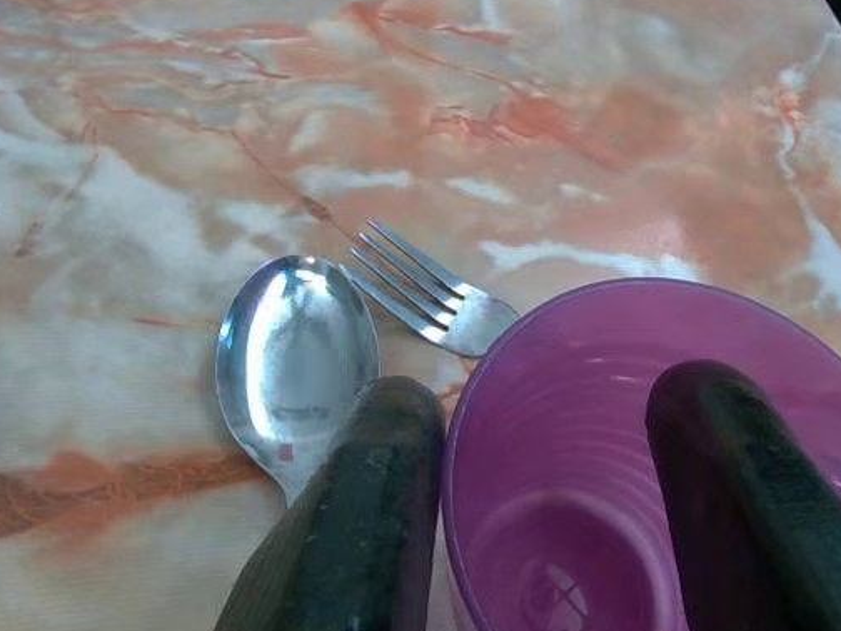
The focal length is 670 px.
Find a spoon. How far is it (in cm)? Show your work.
Position in the image: (294, 368)
Edges: (237, 442), (349, 272)
Apparent span = √((349 - 237)² + (442 - 272)²) = 204 px
True span ≈ 5.4 cm
Distance from the camera = focal length · true span / apparent span = 670 · 5.4 / 204 = 17.7 cm
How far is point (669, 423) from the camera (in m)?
0.096
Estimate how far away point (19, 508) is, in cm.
15.7
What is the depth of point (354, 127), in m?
0.236
